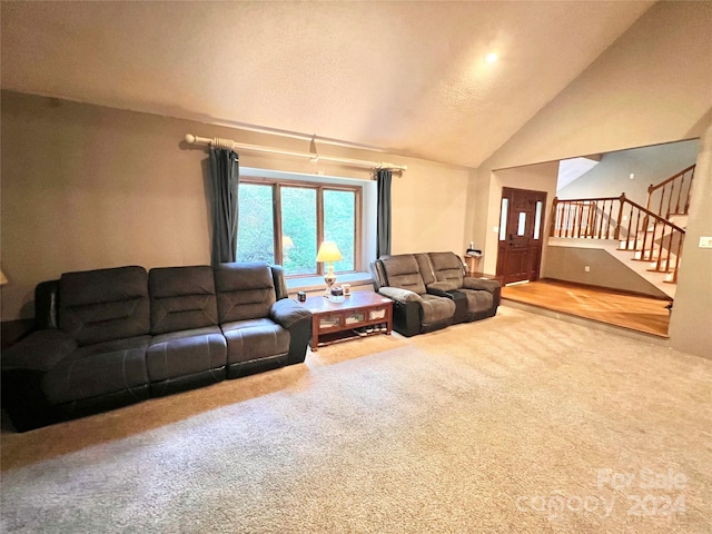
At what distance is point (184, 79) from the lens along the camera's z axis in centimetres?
268

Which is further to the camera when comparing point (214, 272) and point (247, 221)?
point (247, 221)

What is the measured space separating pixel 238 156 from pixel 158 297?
1.75 metres

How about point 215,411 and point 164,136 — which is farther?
point 164,136

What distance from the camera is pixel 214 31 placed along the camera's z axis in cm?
237

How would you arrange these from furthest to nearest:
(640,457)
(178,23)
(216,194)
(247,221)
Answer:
(247,221)
(216,194)
(178,23)
(640,457)

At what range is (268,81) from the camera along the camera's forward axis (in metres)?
2.89

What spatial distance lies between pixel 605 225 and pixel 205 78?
305 inches

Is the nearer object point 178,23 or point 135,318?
point 178,23

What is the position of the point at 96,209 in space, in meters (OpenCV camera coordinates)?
(-2.51, -0.55, 2.82)

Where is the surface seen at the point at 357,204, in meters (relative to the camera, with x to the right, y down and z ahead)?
(0.03, -1.02, 4.74)

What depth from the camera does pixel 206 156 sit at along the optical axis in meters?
3.25

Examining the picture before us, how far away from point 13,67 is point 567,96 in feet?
19.8

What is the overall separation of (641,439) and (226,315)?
11.4ft

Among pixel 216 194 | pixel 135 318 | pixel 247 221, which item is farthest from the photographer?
pixel 247 221

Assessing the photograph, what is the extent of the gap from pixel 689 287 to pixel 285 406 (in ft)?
14.4

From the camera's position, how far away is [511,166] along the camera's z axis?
4992 mm

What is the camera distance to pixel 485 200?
543cm

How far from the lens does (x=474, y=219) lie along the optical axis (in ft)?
18.4

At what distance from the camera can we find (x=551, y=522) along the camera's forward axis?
140 centimetres

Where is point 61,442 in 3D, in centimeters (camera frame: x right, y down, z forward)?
(-191, 114, 189)

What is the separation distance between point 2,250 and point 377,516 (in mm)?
3608

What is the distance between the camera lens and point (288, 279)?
4238mm
